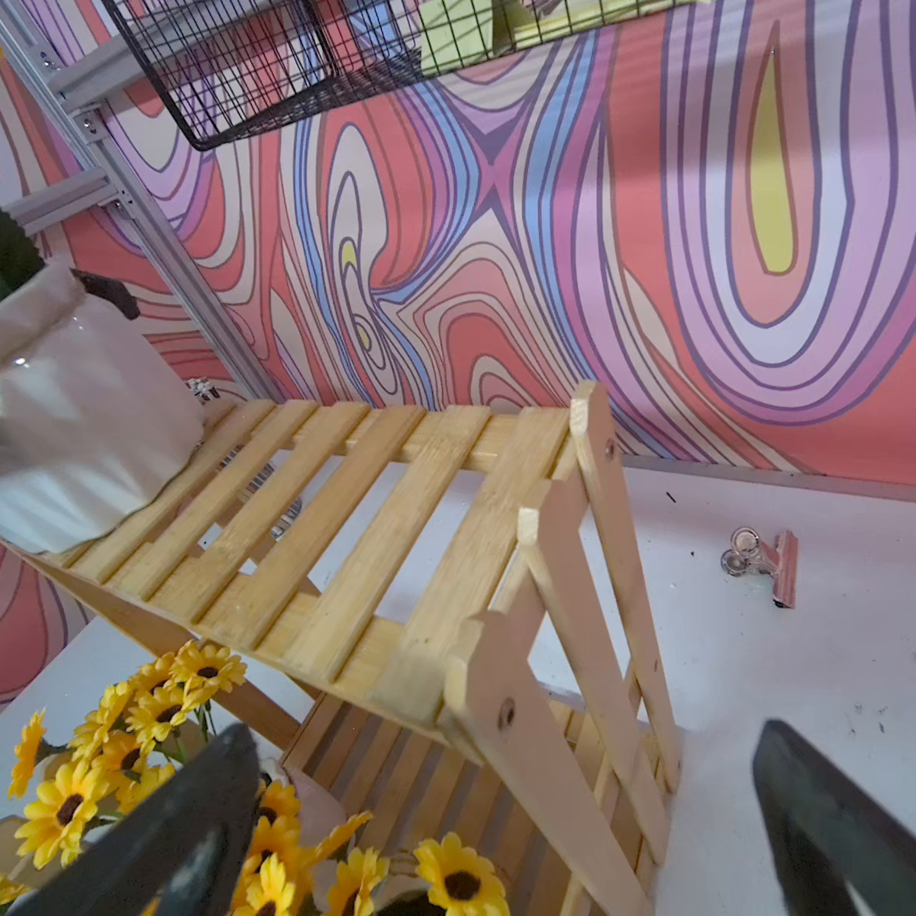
**A vertical line starts at the photo's centre and slides sideways. To cross the binder clip before reaching a side edge, which way should it slide, left or right? Answer in JSON.**
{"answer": "right"}

**Which way should the gripper move sideways to back away from the binder clip, left or right, from the camera's view? Answer in JSON.**
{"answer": "left"}

